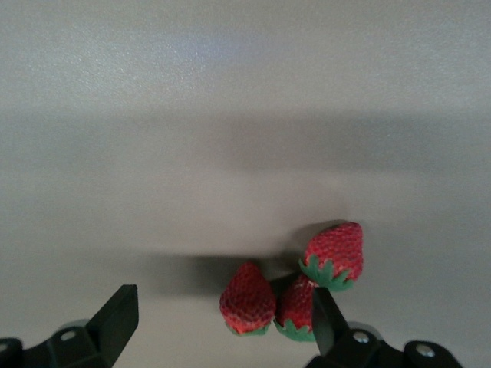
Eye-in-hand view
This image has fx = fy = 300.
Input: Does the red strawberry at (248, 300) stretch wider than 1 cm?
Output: Yep
